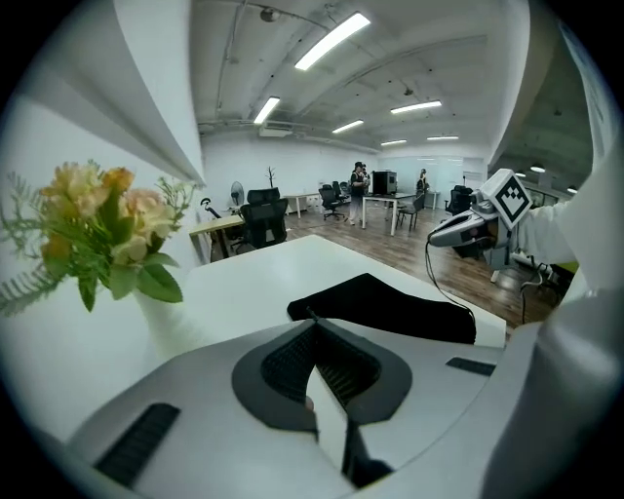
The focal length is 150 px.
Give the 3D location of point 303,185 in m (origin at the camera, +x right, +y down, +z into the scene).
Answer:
(-0.257, -2.059, 4.629)

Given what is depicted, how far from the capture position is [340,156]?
495.8 centimetres

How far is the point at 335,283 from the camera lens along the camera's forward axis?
38.6 centimetres

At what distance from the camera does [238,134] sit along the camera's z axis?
322.4cm

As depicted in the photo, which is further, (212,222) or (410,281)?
(212,222)

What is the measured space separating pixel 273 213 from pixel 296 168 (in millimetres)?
3541

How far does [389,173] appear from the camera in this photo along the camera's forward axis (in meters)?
2.380

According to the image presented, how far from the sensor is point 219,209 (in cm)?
360.7

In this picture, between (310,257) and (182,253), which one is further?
(182,253)

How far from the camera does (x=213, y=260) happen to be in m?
2.159

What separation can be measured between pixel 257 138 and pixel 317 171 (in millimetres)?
2158

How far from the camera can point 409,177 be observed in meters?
4.734

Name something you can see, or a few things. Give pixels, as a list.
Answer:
- drawstring (426, 273)

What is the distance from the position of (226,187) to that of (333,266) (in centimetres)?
425.5

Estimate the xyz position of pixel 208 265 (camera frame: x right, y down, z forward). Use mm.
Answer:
(-418, 72, 523)

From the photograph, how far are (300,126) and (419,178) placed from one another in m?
4.562

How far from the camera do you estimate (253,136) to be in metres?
3.458

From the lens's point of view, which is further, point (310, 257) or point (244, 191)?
point (244, 191)
